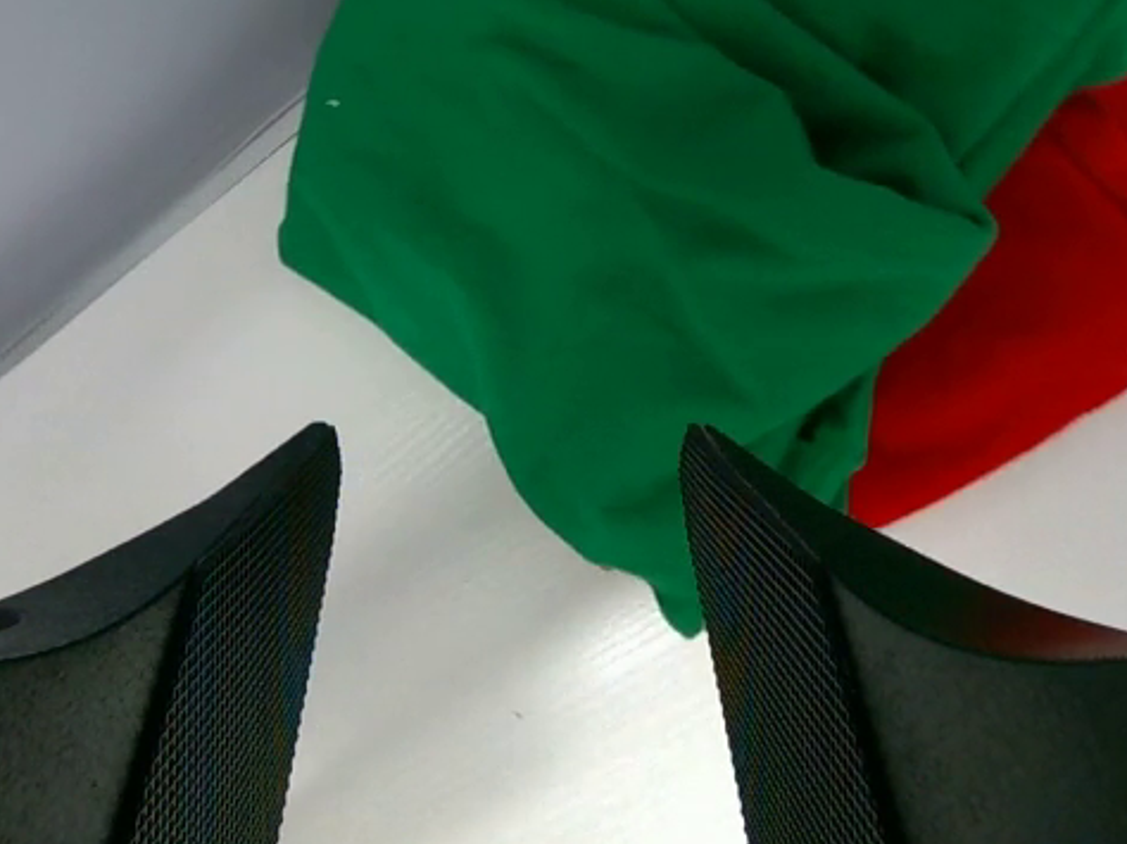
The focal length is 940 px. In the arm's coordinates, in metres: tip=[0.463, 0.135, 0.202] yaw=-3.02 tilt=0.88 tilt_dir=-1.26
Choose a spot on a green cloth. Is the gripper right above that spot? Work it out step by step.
Green cloth: at (681, 77)
Going straight down, the gripper lands at: (605, 399)
Offset right in the picture ≈ 0.022 m
Offset up in the picture ≈ 0.086 m
Picture right, in the arm's axes = (cos(yaw), sin(yaw)) = (cos(-3.02), sin(-3.02)) = (-0.993, -0.121)
Picture up, in the arm's axes = (-sin(yaw), cos(yaw)) = (0.121, -0.993)
Move = offset right · picture right + offset up · picture up = 0.022 · (-0.993, -0.121) + 0.086 · (0.121, -0.993) = (-0.011, -0.088) m
Target = tip + move = (0.463, 0.135) + (-0.011, -0.088) = (0.452, 0.047) m
Distance to move = √((-0.011)² + (-0.088)²) = 0.089 m
Lined up (within 0.02 m)? 0.089 ≥ 0.02, so no
